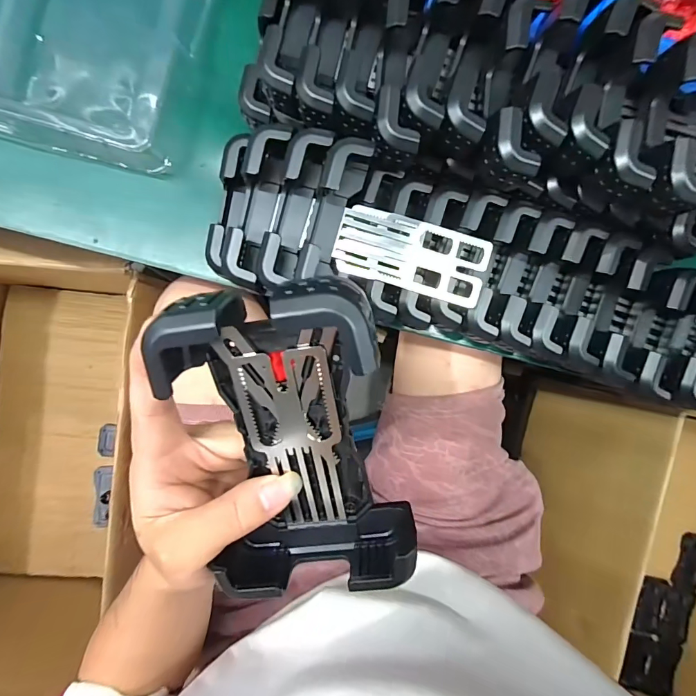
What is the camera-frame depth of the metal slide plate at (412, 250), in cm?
26.1
